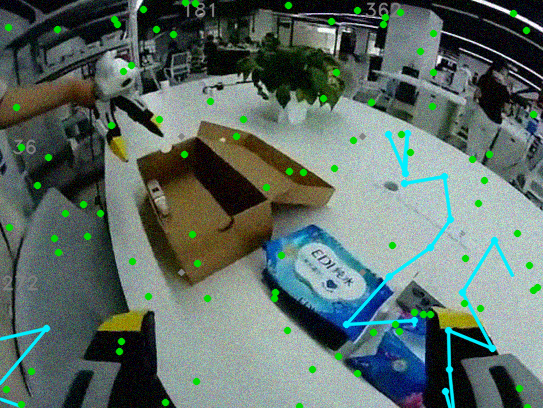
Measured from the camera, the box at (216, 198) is 47 centimeters away.
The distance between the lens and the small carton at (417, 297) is 25 centimeters.
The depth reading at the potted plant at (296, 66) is 62 centimeters.
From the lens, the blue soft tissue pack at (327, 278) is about 29 centimeters away.
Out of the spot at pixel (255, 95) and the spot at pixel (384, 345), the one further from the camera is the spot at pixel (255, 95).
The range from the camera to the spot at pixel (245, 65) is 68 centimeters.
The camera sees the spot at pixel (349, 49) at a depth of 486 centimeters.
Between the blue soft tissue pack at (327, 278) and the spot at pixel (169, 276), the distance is 24 centimeters.
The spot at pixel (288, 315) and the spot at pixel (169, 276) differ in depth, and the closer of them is the spot at pixel (288, 315).
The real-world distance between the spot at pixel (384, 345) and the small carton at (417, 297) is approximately 9 centimeters.
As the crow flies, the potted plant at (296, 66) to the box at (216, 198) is 47 centimeters.
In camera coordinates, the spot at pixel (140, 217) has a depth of 44 centimeters.
